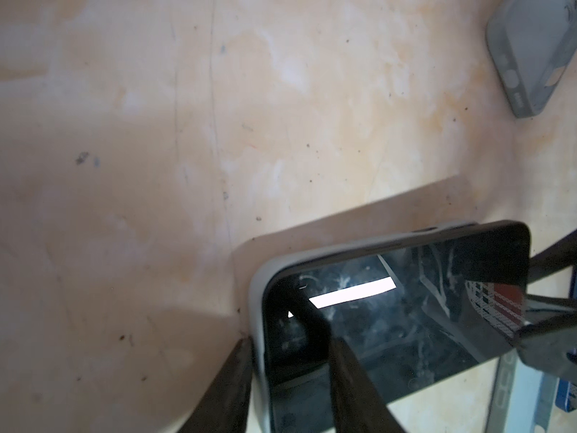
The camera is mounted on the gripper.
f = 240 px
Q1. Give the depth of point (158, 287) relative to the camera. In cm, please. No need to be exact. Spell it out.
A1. eight centimetres

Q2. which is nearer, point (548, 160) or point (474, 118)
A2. point (474, 118)

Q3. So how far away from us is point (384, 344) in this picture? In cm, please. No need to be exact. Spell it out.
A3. eleven centimetres

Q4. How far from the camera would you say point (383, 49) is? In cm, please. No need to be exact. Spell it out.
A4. twelve centimetres

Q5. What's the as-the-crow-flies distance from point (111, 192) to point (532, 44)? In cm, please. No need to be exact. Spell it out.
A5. twenty-eight centimetres

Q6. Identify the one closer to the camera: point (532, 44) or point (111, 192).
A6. point (111, 192)

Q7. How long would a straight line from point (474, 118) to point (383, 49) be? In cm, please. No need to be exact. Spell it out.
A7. eight centimetres

